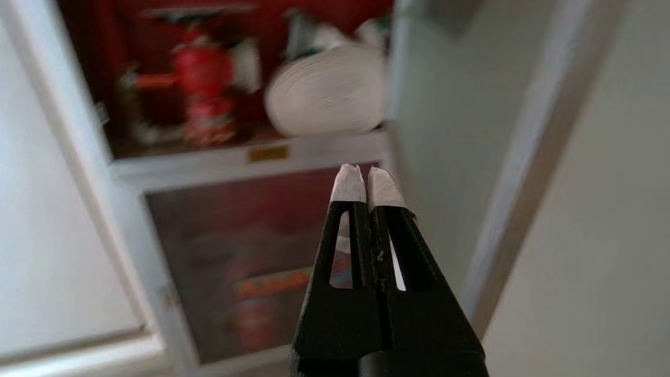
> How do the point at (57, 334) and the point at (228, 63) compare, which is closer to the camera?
point at (228, 63)
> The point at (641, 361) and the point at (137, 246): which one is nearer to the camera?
point at (641, 361)
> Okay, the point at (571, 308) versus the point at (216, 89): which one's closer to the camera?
point at (571, 308)
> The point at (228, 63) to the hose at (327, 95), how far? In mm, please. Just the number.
215
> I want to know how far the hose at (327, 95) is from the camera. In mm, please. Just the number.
798
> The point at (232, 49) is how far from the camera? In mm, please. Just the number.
728
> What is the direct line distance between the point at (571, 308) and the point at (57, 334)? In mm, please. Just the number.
1455
